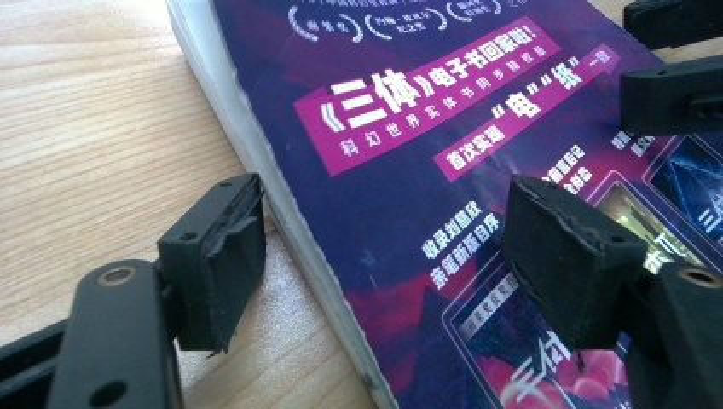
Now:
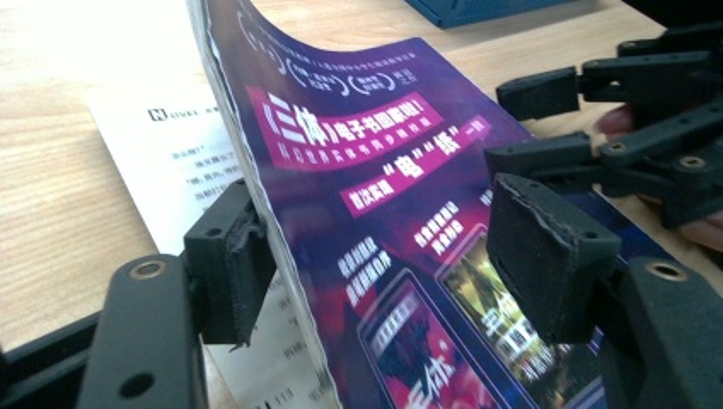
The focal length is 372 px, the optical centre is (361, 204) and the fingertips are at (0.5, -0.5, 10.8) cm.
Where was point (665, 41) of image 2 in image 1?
out of view
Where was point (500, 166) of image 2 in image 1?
[645, 93]
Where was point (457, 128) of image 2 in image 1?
[578, 59]
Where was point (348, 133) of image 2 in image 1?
[447, 77]
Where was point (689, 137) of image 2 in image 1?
out of view
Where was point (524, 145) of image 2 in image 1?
[682, 65]
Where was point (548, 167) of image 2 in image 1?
[715, 93]
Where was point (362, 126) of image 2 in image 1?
[464, 64]
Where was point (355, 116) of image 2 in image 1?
[455, 54]
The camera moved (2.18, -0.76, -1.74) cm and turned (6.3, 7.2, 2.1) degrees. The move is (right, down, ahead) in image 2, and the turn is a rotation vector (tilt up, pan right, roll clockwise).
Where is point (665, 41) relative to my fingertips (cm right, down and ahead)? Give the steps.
In image 1: out of view, so can't triangulate
Depth ≈ 17.9 cm
Right of the camera ≈ 14.8 cm
Down from the camera ≈ -7.9 cm
Offset = (right, down, depth) − fingertips = (14.8, -7.9, 17.9) − (0.5, -0.5, 10.8) = (14.3, -7.4, 7.1) cm
Between the fingers? no
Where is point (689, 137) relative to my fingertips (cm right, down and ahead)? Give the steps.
In image 1: out of view, so can't triangulate
Depth ≈ 12.8 cm
Right of the camera = (x − centre x) × depth / focal length = (689 − 361) × 12.8 / 372 = 11.3 cm
Down from the camera = (y − centre y) × depth / focal length = (137 − 204) × 12.8 / 372 = -2.3 cm
Offset = (right, down, depth) − fingertips = (11.3, -2.3, 12.8) − (0.5, -0.5, 10.8) = (10.8, -1.8, 2.0) cm
Between the fingers? no
